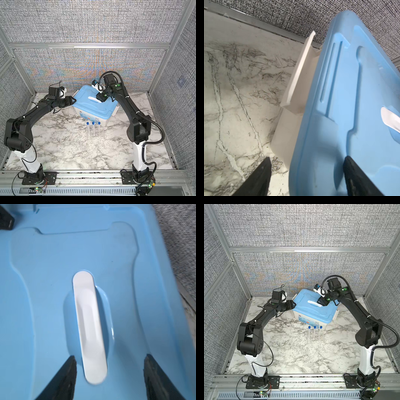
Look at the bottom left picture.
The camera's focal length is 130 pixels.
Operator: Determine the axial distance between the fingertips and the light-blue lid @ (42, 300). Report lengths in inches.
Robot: about 2.3 inches
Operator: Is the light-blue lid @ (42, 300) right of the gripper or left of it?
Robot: left
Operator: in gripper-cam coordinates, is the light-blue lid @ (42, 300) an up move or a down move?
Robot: up
